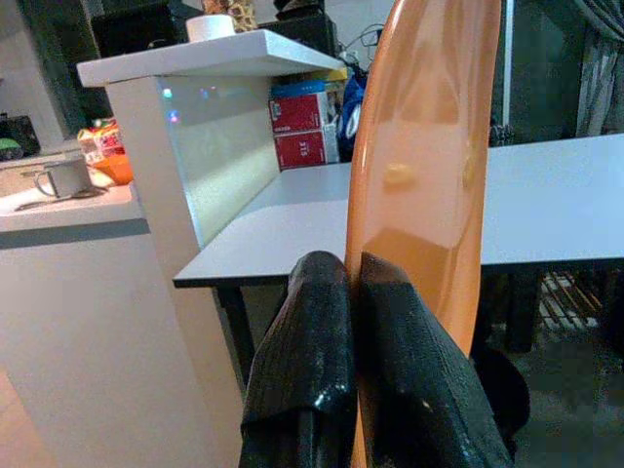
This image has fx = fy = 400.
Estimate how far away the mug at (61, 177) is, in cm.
82.2
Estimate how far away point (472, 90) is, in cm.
17.8
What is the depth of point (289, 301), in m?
0.074
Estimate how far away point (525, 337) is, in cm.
119.9
